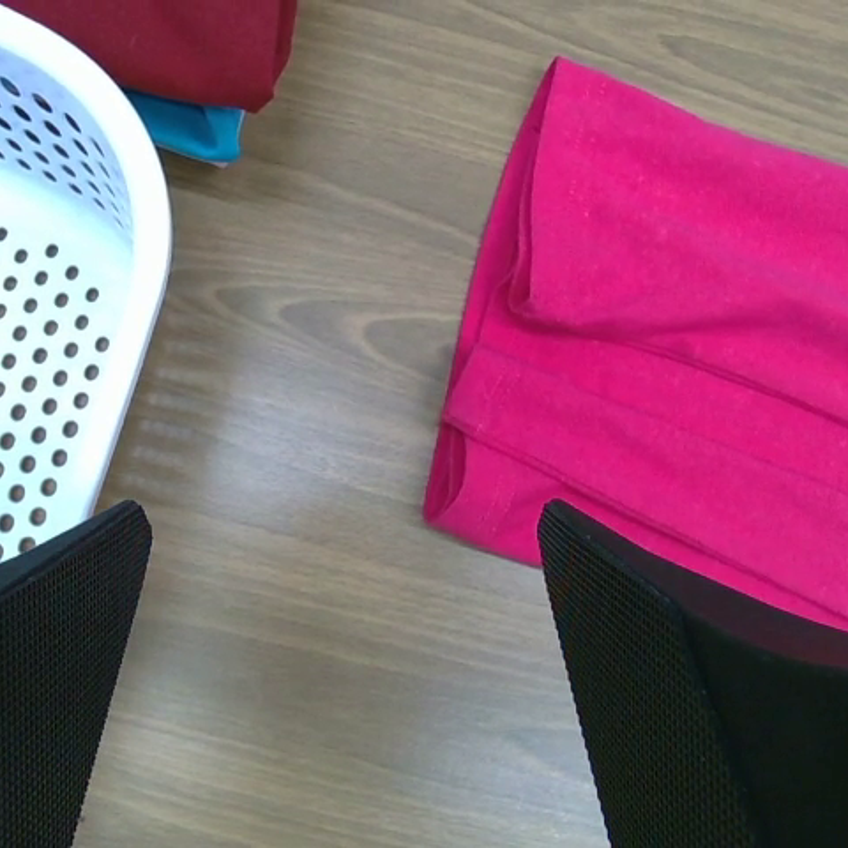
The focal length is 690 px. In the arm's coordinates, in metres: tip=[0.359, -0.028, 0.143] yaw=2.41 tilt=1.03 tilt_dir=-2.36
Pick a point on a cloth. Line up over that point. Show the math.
Cloth: at (691, 357)
Where the gripper would land: (325, 519)
Gap right in the picture ≈ 0.157 m
Gap up in the picture ≈ 0.068 m
Picture right, in the arm's axes = (cos(yaw), sin(yaw)) = (cos(2.41), sin(2.41)) = (-0.744, 0.668)
Picture up, in the arm's axes = (-sin(yaw), cos(yaw)) = (-0.668, -0.744)
Move = gap right × picture right + gap up × picture up = 0.157 × (-0.744, 0.668) + 0.068 × (-0.668, -0.744) = (-0.162, 0.054) m
Goal = tip + move = (0.359, -0.028) + (-0.162, 0.054) = (0.197, 0.026) m
Distance to move = √((-0.162)² + 0.054²) = 0.171 m
Already lined up (within 0.02 m)? 0.171 ≥ 0.02, so no
